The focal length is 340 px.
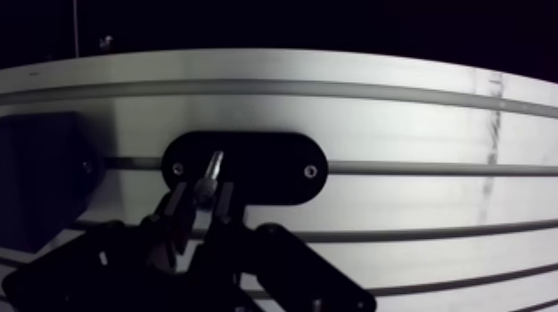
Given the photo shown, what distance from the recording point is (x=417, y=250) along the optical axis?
236 mm

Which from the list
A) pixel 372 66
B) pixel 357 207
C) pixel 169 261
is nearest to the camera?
pixel 169 261

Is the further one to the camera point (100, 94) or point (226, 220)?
point (100, 94)

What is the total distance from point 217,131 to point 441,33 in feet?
0.54

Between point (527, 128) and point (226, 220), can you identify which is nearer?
point (226, 220)

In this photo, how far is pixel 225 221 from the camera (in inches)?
5.23

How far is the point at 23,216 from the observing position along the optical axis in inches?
5.93

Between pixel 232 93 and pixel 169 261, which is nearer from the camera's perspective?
pixel 169 261

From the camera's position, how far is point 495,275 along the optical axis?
0.816 ft

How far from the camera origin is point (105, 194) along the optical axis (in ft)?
0.73

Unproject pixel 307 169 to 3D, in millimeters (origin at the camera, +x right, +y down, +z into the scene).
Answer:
(17, 8, 207)

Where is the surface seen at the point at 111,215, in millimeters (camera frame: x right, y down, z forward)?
(-122, 43, 225)

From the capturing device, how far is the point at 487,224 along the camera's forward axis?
0.766ft

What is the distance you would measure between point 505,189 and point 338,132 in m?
0.15

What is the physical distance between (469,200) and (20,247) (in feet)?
1.00

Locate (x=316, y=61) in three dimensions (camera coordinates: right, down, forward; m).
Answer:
(0.024, -0.059, 0.205)

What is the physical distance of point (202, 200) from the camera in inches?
6.54

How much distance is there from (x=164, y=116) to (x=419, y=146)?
0.558 feet

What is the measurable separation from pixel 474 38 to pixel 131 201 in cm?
27.0

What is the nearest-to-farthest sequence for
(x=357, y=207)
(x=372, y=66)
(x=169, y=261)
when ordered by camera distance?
(x=169, y=261), (x=372, y=66), (x=357, y=207)

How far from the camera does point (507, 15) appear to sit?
0.20 meters

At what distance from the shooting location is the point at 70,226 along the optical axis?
0.23 metres

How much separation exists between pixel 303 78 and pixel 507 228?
21.3 cm
